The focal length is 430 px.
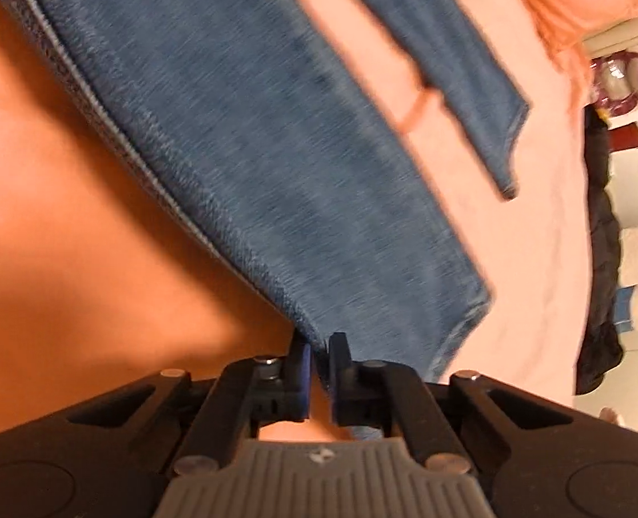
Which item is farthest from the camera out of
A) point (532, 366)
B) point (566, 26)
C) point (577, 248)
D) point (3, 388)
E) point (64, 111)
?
point (566, 26)

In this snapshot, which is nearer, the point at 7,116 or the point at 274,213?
the point at 7,116

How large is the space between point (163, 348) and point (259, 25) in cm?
17.4

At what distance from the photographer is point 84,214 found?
5.70 inches

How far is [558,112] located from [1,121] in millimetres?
808

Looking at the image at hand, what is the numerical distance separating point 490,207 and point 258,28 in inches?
10.62

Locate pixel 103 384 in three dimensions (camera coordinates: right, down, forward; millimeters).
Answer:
(-82, 48, 141)

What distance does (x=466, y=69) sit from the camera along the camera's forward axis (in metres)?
0.38

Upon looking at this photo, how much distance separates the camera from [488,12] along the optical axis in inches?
19.04

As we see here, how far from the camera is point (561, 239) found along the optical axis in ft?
1.75

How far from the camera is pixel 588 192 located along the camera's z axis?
30.45 inches

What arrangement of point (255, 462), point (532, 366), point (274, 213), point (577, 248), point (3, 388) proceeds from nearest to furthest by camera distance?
1. point (255, 462)
2. point (3, 388)
3. point (274, 213)
4. point (532, 366)
5. point (577, 248)

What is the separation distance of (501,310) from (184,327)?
304mm

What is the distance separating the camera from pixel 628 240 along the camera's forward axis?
1225 millimetres

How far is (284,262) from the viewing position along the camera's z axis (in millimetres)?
204

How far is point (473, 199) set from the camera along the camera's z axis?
352mm

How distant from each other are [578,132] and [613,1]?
1.173ft

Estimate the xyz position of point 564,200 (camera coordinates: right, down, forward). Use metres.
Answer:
(0.379, -0.088, 0.572)

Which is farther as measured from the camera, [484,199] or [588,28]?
[588,28]

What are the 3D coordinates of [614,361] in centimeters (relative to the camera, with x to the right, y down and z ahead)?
(77.3, 27.8, 89.4)

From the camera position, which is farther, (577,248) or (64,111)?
(577,248)

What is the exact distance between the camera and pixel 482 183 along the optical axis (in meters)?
0.37

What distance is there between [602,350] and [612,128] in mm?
750
